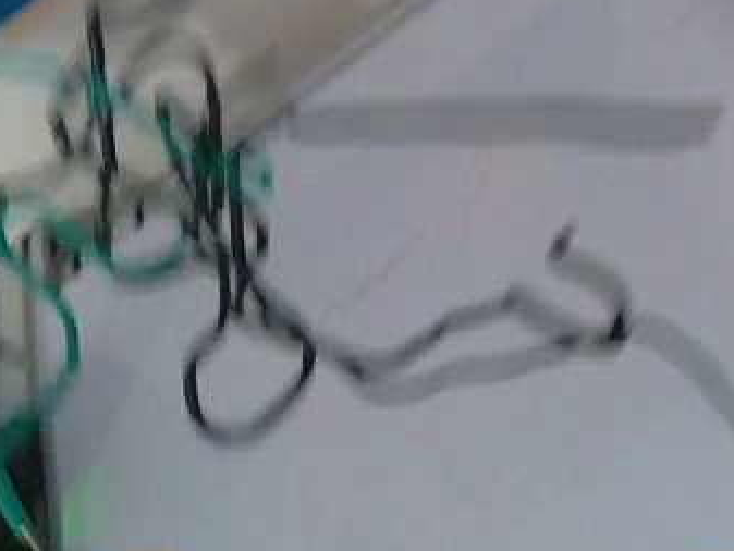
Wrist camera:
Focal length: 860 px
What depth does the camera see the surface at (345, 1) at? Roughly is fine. 66 cm.
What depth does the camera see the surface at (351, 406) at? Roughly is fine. 38 cm.
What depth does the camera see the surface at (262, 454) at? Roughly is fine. 39 cm.
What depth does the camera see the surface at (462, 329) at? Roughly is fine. 37 cm.
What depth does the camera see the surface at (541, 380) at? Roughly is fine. 33 cm.
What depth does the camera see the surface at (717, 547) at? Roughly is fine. 26 cm.
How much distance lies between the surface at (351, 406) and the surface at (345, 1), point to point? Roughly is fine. 39 cm.
